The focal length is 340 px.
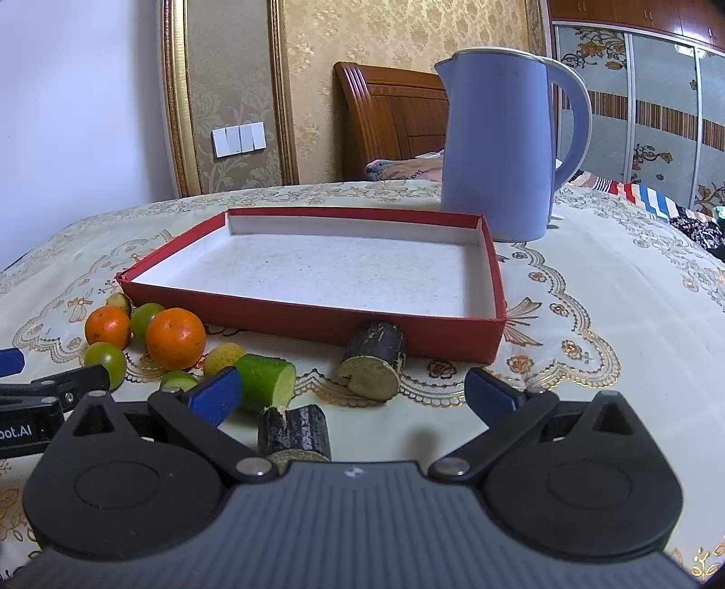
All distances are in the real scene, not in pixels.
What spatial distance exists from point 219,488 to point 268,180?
1.122 m

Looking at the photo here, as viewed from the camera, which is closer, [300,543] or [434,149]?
[300,543]

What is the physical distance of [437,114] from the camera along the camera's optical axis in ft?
4.552

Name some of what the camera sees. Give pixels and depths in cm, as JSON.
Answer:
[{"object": "blue kettle", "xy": [496, 150], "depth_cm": 33.6}]

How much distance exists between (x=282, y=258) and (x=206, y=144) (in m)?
0.763

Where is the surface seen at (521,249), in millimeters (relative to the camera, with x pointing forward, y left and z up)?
(346, -188, 44)

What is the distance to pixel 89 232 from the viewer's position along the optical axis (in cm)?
54.2

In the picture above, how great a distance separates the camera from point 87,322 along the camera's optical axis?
0.700 feet

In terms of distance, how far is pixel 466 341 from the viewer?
0.631 feet

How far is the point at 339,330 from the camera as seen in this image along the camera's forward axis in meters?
0.211

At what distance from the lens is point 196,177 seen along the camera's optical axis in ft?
2.917

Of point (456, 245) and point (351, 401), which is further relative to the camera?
point (456, 245)

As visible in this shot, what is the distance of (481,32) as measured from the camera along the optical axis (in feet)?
5.003

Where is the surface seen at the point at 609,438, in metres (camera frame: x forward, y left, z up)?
(0.053, -0.056, -0.033)

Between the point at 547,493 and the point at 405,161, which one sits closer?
the point at 547,493

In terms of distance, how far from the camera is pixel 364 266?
12.60 inches

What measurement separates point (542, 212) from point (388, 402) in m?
0.321

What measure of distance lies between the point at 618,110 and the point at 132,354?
145.03 inches
